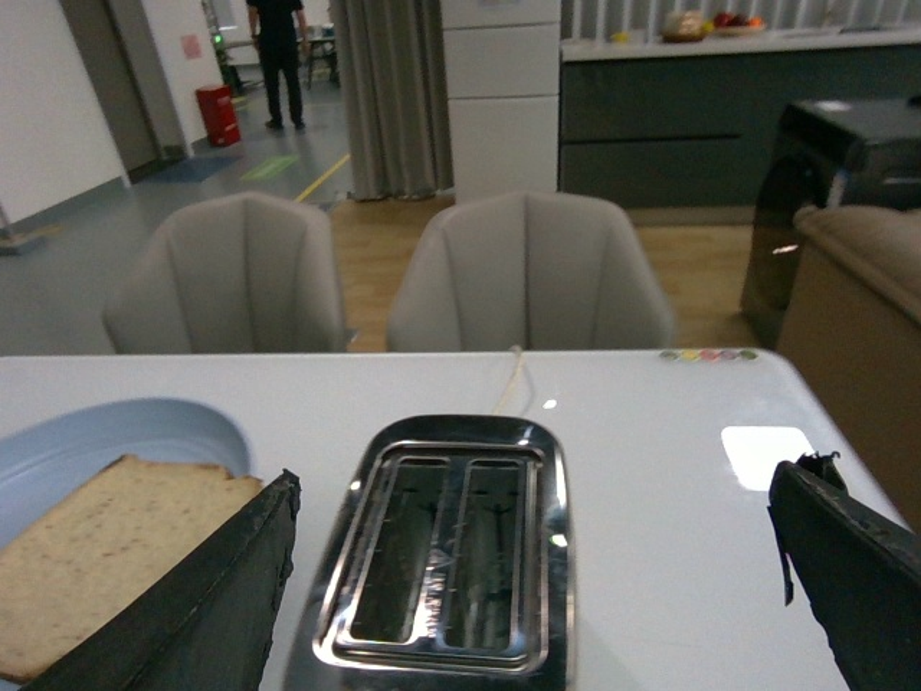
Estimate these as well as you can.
If the gripper's fingertips can travel only 10 centimetres, is the toaster within reach? (Y/N) -> N.
Which side of the image would the toaster move toward on its way to the bread, the left or the right? -> Left.
